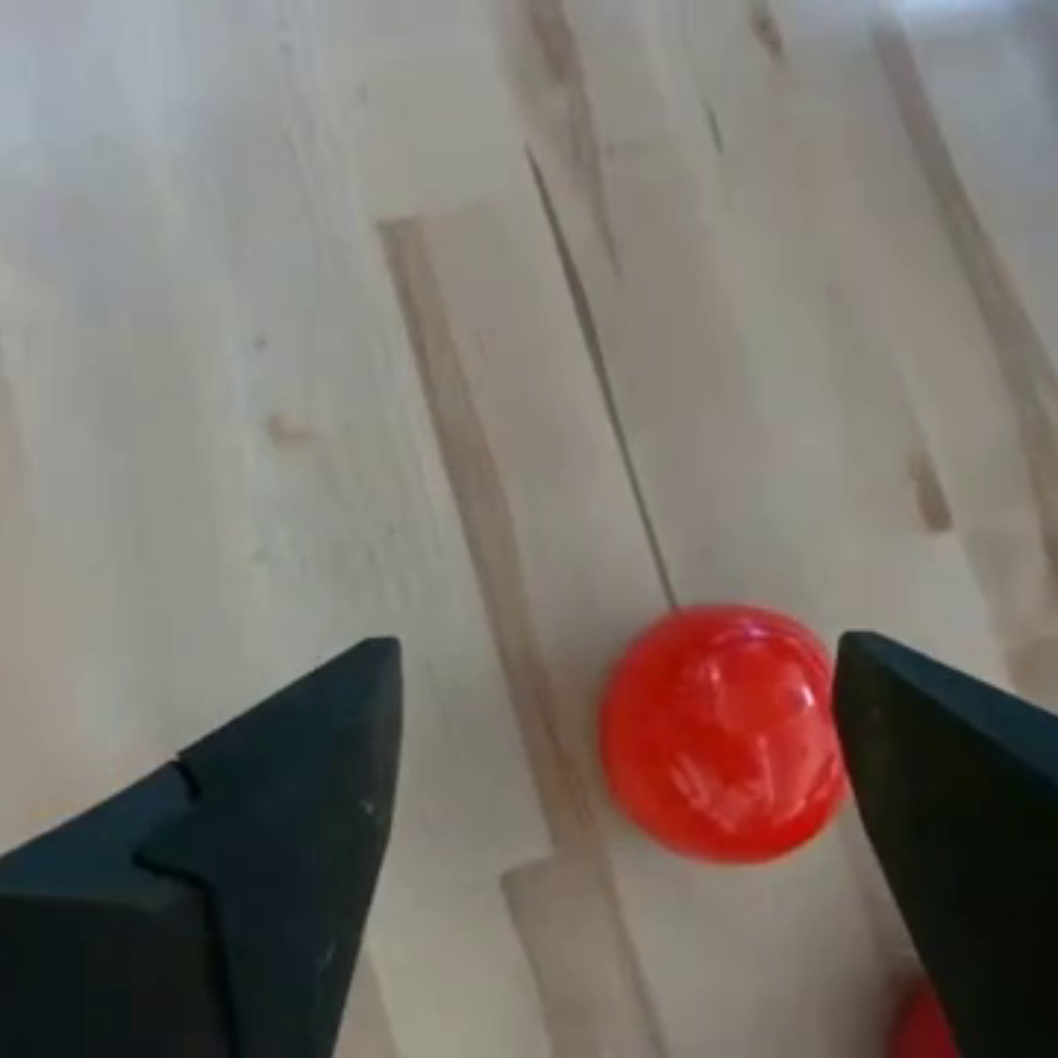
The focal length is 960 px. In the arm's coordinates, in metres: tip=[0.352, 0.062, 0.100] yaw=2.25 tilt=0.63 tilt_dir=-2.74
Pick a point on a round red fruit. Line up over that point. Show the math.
Round red fruit: pixel (724, 733)
Where the gripper would land: (497, 725)
Offset right in the image ≈ 0.039 m
Offset up in the image ≈ -0.003 m
Image right, in the arm's axes = (cos(yaw), sin(yaw)) = (cos(2.25), sin(2.25)) = (-0.628, 0.778)
Image up, in the arm's axes = (-sin(yaw), cos(yaw)) = (-0.778, -0.628)
Move = offset right · image right + offset up · image up = 0.039 · (-0.628, 0.778) + (-0.003) · (-0.778, -0.628) = (-0.022, 0.032) m
New position = tip + move = (0.352, 0.062) + (-0.022, 0.032) = (0.330, 0.094) m
Length of the move = √((-0.022)² + 0.032²) = 0.039 m
Lined up before moving (within 0.02 m)? 0.039 ≥ 0.02, so no
